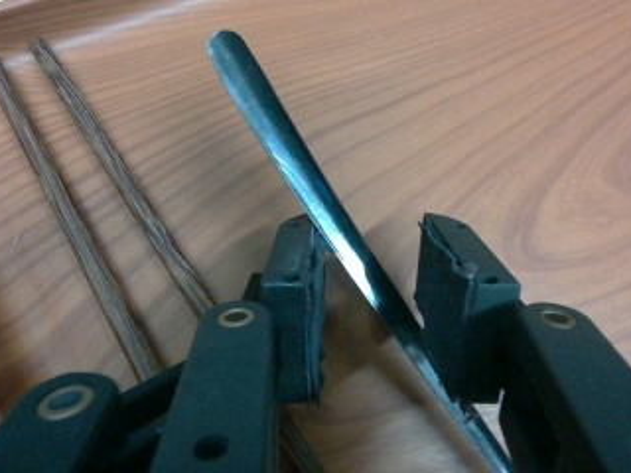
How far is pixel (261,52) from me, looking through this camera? 129 millimetres, roughly.
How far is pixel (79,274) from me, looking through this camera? 104 millimetres, roughly.
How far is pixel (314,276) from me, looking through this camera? 80 millimetres, roughly.
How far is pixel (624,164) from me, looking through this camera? 136 millimetres, roughly.
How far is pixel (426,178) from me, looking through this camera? 124 millimetres, roughly.
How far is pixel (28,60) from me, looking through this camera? 117 millimetres, roughly.
